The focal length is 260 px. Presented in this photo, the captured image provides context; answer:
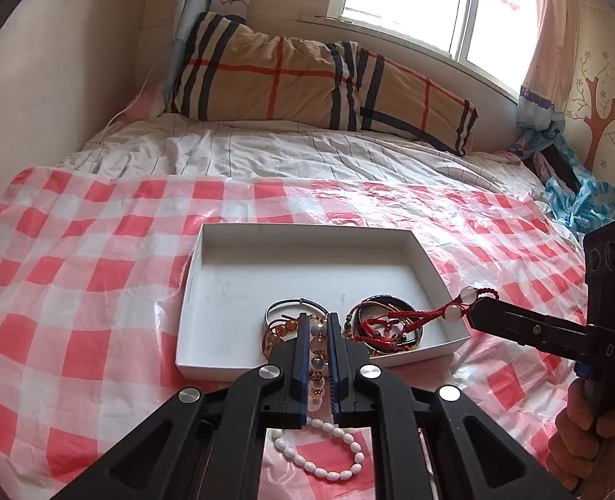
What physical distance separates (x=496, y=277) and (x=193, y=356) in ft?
1.41

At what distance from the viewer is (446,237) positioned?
415mm

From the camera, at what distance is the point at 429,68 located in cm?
82.0

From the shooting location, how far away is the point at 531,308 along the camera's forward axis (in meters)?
0.29

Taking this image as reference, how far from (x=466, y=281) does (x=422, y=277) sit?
0.08m

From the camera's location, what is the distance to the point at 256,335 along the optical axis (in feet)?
0.79

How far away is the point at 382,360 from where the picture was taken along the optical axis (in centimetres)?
21.3

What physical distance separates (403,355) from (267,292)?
0.518ft

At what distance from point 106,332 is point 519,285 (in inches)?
22.59

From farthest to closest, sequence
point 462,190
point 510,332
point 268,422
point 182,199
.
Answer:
point 462,190 → point 182,199 → point 510,332 → point 268,422

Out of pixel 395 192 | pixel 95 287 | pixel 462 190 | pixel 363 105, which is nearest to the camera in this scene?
pixel 95 287

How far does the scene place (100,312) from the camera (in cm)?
20.1

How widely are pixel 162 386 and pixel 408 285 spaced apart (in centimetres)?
30.6

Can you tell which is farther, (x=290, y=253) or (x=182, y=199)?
(x=182, y=199)

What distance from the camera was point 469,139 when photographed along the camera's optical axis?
93.4cm

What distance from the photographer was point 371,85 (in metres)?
0.78

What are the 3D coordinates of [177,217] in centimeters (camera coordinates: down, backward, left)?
(-5.1, -36.7, 20.4)

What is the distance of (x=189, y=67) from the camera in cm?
61.5

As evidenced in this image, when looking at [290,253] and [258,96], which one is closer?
[290,253]

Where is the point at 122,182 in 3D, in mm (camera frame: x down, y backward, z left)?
(-135, -406, 368)

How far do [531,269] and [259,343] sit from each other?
0.53 meters

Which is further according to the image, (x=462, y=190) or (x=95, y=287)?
(x=462, y=190)

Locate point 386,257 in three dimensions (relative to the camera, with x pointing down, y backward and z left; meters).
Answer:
(0.011, -0.356, -0.112)
